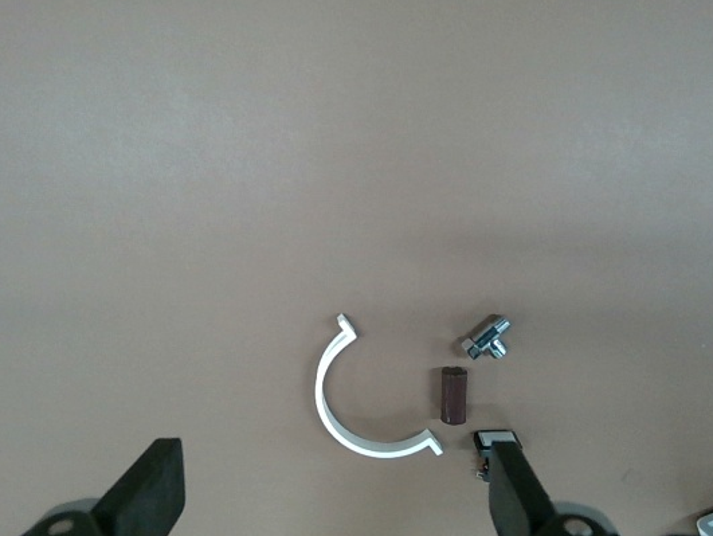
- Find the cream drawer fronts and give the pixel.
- I don't see any cream drawer fronts in this image.
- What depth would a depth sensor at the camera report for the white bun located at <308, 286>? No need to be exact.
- No white bun in view, so I can't say.
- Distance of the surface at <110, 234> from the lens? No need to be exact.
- 23 inches, roughly.
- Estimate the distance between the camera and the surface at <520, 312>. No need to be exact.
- That's 24 inches.
